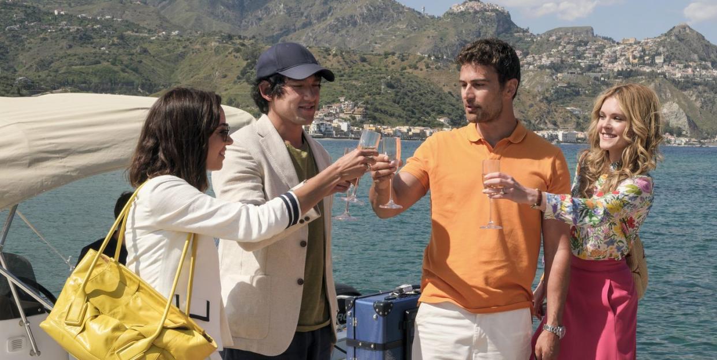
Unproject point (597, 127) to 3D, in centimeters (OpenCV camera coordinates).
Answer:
(107, -23, 330)

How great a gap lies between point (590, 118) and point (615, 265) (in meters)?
0.67

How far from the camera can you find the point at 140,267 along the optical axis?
2293 mm

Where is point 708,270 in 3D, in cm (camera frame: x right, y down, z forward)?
(1010, 263, 2128)

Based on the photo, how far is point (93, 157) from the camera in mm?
3459

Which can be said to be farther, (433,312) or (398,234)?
(398,234)

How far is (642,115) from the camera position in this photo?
10.5 ft

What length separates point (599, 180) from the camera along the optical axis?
10.6 feet

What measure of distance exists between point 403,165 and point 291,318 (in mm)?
773

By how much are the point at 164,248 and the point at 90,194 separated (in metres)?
34.7

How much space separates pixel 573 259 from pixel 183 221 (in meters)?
1.80

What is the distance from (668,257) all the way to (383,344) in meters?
22.4

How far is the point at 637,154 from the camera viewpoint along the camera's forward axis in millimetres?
3145

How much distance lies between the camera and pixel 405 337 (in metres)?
4.14

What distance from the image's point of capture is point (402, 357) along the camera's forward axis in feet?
13.6

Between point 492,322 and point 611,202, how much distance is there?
697 mm

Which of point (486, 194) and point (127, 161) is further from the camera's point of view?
point (127, 161)

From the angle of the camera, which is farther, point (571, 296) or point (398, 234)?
point (398, 234)

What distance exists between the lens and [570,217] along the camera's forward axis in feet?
9.41

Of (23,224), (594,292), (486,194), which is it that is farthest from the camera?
(23,224)

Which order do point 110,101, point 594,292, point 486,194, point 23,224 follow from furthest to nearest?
point 23,224
point 110,101
point 594,292
point 486,194

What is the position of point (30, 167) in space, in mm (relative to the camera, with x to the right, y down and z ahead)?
(-1419, -54, 3184)

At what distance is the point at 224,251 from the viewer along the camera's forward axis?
9.89 ft
